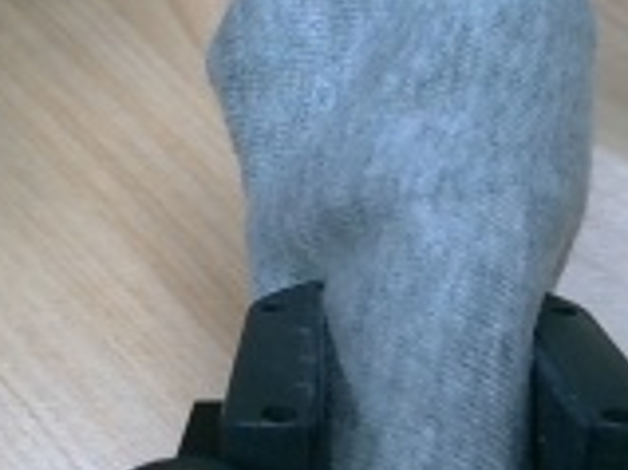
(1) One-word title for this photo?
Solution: Grip
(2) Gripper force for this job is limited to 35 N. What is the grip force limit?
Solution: The grip force limit is 35 N.
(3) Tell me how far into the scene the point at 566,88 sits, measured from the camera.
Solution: roughly 9.0 cm
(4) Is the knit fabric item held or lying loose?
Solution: Held between the jaws
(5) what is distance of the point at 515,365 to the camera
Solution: roughly 8.1 cm
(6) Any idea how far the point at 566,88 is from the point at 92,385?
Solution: roughly 9.7 cm
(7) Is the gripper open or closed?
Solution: Partly open, closed around fabric
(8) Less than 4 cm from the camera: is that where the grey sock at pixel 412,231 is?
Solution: no
